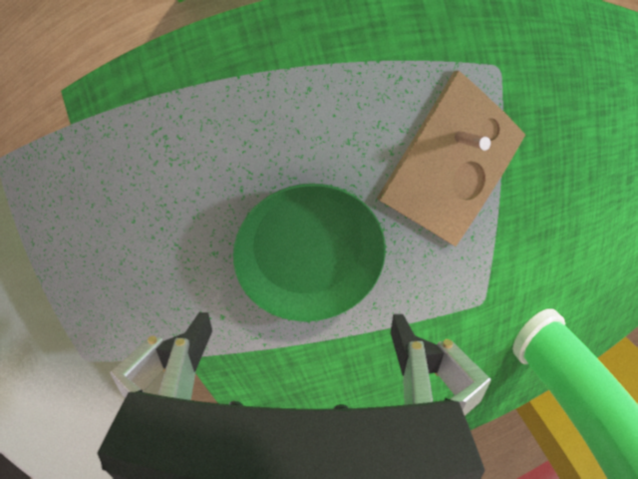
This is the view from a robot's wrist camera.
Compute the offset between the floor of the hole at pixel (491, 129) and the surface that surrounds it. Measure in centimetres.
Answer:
0.4
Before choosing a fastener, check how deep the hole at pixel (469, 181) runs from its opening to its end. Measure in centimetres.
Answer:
0.5
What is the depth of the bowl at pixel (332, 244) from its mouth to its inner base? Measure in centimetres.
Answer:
2.3
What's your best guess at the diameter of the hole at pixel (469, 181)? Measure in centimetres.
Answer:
3.6
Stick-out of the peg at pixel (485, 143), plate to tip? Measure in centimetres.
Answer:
3.8
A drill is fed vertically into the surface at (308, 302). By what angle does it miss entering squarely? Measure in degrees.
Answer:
48
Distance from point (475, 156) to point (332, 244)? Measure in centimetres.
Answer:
15.0
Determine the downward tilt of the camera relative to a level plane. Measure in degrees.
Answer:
65
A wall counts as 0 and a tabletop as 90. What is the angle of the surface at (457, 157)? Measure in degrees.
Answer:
90
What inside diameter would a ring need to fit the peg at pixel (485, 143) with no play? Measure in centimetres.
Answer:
1.0
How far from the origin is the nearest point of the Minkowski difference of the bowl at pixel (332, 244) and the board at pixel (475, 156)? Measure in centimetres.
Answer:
1.8
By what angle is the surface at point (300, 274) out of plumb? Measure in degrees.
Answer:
90
